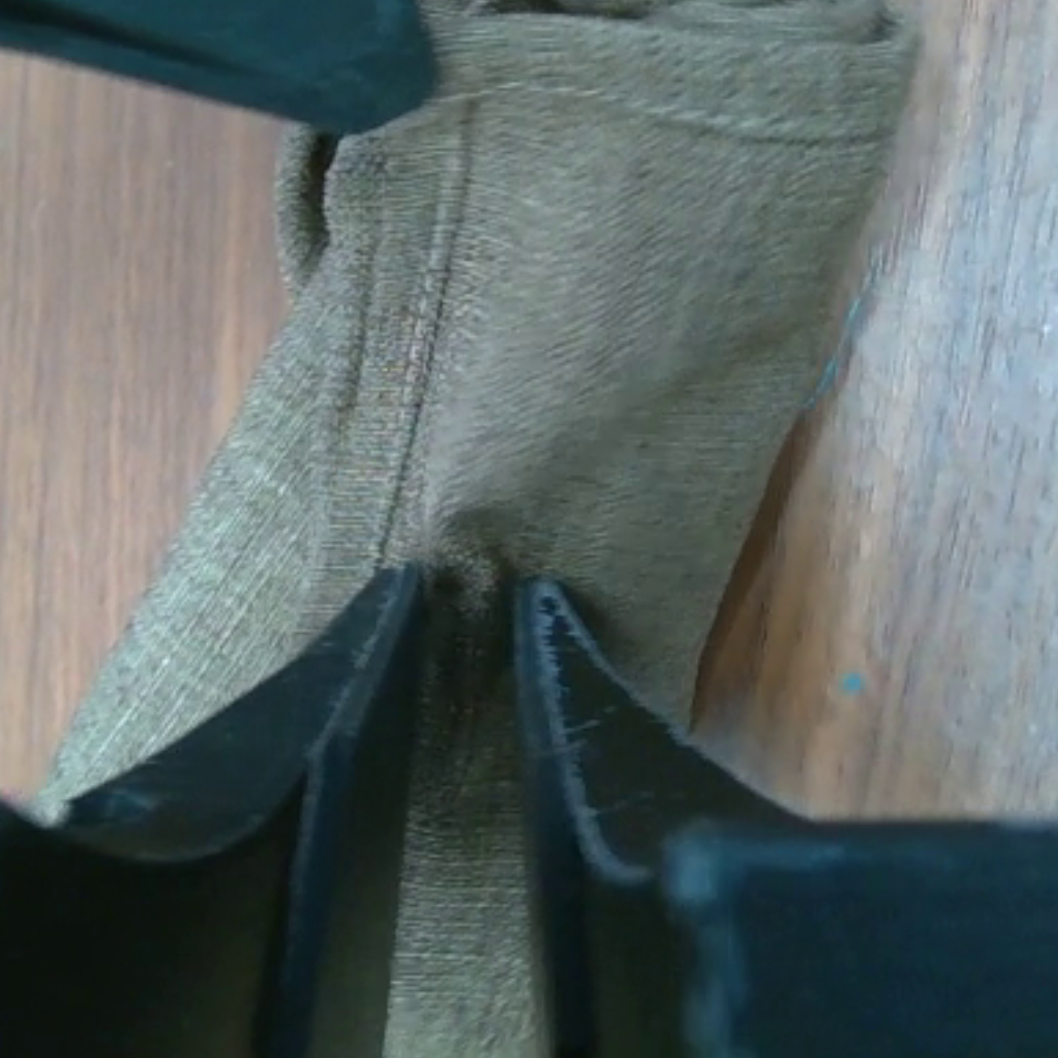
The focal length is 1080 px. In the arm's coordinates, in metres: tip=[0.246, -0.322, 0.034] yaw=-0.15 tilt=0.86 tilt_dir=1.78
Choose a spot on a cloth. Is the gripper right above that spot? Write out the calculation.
Cloth: pixel (542, 366)
Where the gripper would land: (467, 600)
Error right in the picture: about 0.012 m
Error up in the picture: about 0.032 m
Picture right, in the arm's axes = (cos(yaw), sin(yaw)) = (cos(-0.15), sin(-0.15)) = (0.989, -0.149)
Picture up, in the arm's axes = (-sin(yaw), cos(yaw)) = (0.149, 0.989)
Move = error right * picture right + error up * picture up = 0.012 * (0.989, -0.149) + 0.032 * (0.149, 0.989) = (0.017, 0.030) m
New position = tip + move = (0.246, -0.322) + (0.017, 0.030) = (0.263, -0.292) m
Length of the move = sqrt(0.017^2 + 0.030^2) = 0.034 m
Lined up (within 0.02 m)? 0.034 >= 0.02, so no
